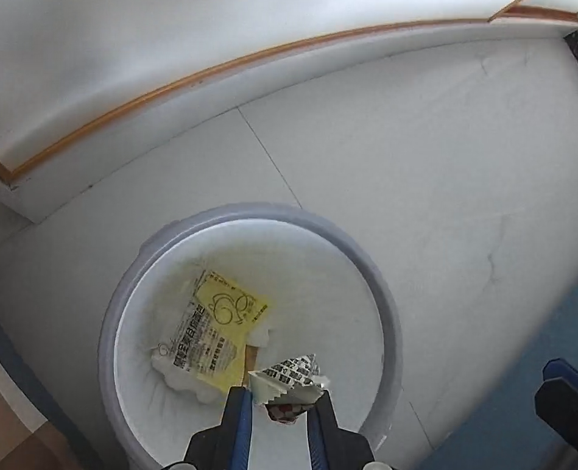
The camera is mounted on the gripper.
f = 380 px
> What's the distance to the spot at (217,27) from the camera position? [centimetres] Just the number.
29.9
> depth from camera for the spot at (496,365)
[centimetres] Just the number.
57.3
> Identify whichever of the spot at (515,419) and the spot at (331,251) lies farther from the camera.
spot at (515,419)
> Depth estimate for the spot at (518,106), please. [centimetres] Just the number.
72.3
> Next: the spot at (102,165) or the spot at (169,447), which is closer to the camera?
spot at (169,447)
> Not the pixel distance, the real one: how far is the spot at (496,365) from the spot at (169,447)? [centimetres] Just the number.
58.7
